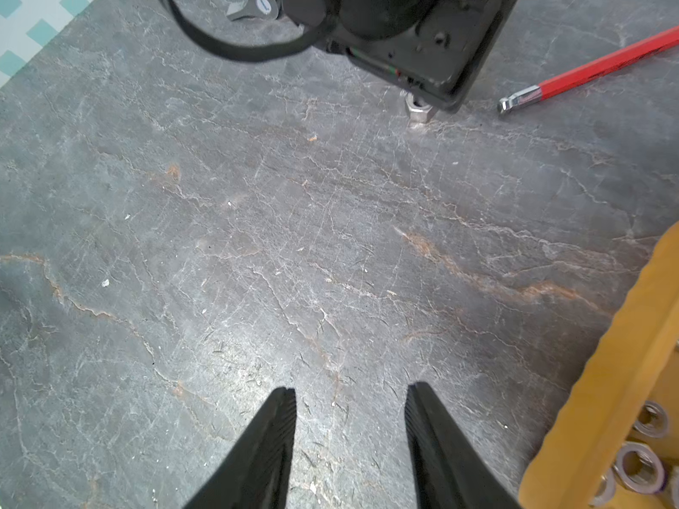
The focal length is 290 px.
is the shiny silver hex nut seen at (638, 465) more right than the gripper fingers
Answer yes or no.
Yes
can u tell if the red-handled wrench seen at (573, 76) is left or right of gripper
right
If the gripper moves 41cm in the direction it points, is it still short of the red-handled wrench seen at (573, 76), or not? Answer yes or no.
No
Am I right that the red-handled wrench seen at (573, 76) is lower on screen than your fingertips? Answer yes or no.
No
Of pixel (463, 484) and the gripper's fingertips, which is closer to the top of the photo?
The gripper's fingertips
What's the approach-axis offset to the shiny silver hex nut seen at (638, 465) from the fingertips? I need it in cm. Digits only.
2.6
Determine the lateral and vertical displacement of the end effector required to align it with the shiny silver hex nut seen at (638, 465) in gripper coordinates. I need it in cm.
right: 15.1, down: 7.5
